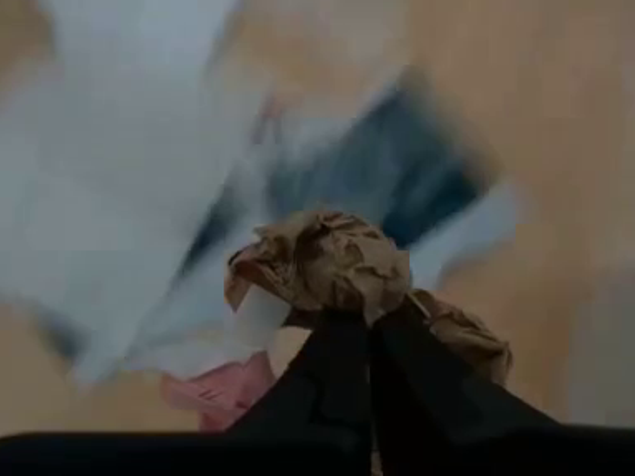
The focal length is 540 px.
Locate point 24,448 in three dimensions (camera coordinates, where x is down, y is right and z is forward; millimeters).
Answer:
(14, -20, 35)

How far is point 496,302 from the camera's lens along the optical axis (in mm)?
267

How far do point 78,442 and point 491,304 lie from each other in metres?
0.254

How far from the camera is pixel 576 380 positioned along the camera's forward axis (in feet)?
0.779

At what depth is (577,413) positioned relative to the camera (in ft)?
0.764

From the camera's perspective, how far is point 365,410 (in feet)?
0.218

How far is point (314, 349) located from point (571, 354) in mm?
198

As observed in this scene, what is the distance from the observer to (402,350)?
0.082 metres

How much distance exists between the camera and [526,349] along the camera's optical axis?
0.251 metres

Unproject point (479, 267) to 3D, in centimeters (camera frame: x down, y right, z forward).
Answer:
(1.5, 8.3, 27.7)

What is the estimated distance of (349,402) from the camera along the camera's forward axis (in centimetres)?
6.7

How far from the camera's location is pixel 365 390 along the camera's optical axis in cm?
7.1

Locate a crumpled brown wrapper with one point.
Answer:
(329, 269)
